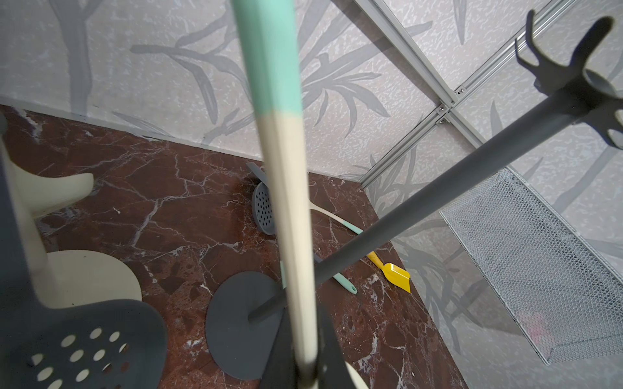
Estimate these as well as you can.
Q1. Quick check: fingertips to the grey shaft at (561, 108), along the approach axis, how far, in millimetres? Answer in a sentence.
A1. The approach-axis offset between the TCP and the grey shaft at (561, 108) is 65 millimetres.

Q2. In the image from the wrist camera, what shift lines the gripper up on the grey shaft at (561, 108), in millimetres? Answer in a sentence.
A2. For the TCP to aim directly at the grey shaft at (561, 108), the required in-plane correction is 139 millimetres right and 73 millimetres up.

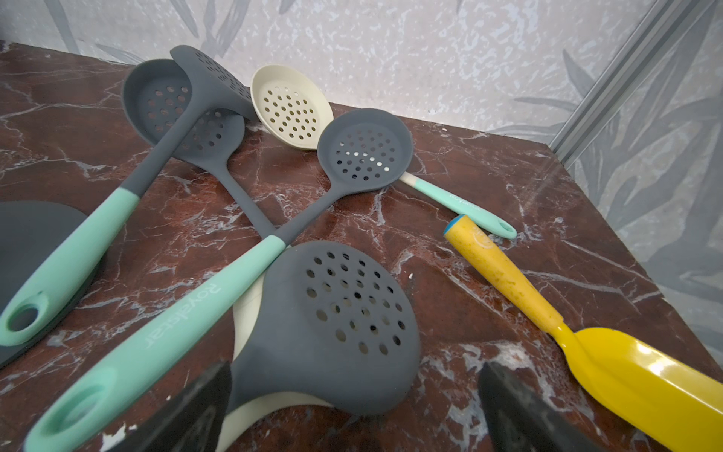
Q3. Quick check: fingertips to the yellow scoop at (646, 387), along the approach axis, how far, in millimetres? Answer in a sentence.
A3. The approach-axis offset between the TCP and the yellow scoop at (646, 387) is 40 millimetres.

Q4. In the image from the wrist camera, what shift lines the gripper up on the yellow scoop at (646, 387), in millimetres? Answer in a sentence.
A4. For the TCP to aim directly at the yellow scoop at (646, 387), the required in-plane correction is 184 millimetres right and 67 millimetres down.

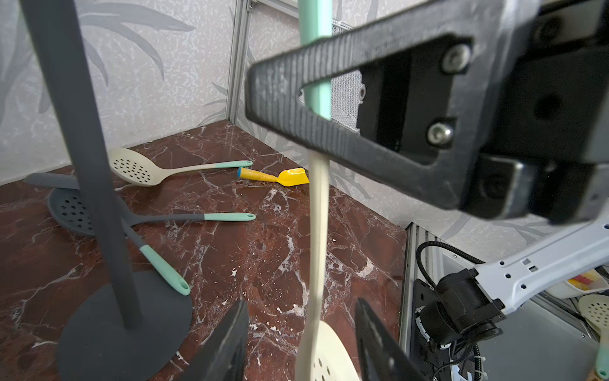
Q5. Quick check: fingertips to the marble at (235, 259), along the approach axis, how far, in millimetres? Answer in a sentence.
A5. The approach-axis offset between the TCP and the marble at (235, 259) is 241 millimetres.

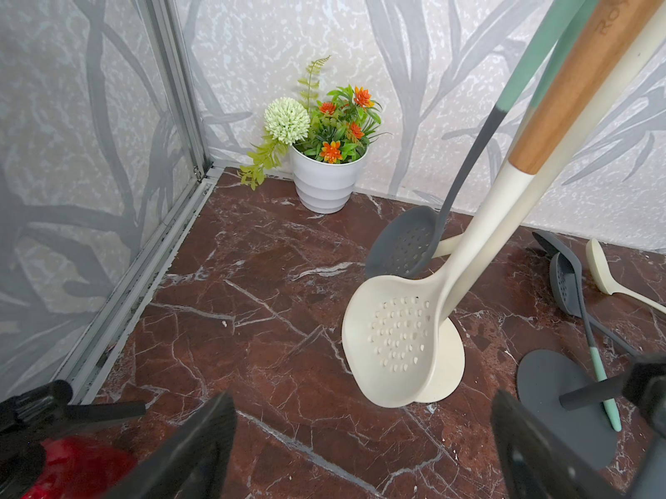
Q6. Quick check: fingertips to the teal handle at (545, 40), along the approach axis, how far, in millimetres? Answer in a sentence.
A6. The approach-axis offset between the TCP and the teal handle at (545, 40) is 106 millimetres.

